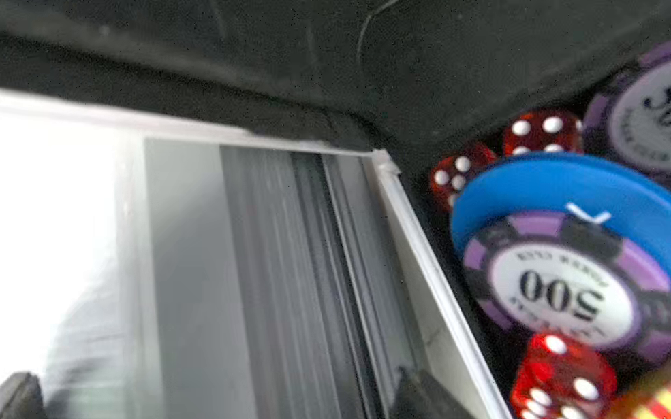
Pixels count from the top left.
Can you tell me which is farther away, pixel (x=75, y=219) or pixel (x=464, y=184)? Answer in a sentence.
Pixel (x=464, y=184) sits farther back.
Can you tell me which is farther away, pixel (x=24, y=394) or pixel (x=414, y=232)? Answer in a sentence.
Pixel (x=414, y=232) sits farther back.
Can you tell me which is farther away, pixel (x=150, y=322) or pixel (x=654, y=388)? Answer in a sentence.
Pixel (x=654, y=388) sits farther back.
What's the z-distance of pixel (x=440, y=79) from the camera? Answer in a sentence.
That's 12.1 cm.
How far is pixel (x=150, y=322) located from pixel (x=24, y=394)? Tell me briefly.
Somewhere around 3.1 cm.
